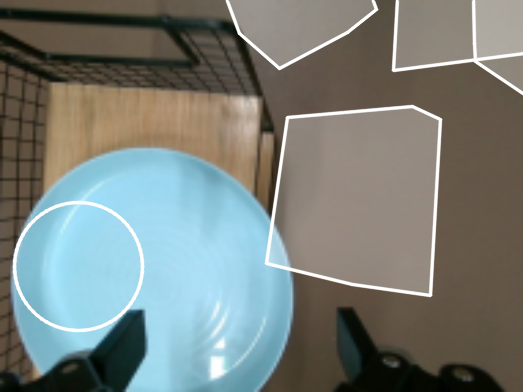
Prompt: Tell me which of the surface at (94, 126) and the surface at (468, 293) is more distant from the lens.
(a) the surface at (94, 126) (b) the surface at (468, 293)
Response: b

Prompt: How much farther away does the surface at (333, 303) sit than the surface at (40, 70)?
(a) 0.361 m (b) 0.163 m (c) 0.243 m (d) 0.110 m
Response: b

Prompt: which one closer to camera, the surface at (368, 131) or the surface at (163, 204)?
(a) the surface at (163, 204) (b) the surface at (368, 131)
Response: a

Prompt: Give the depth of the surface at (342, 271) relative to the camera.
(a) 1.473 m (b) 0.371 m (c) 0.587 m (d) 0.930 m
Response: b

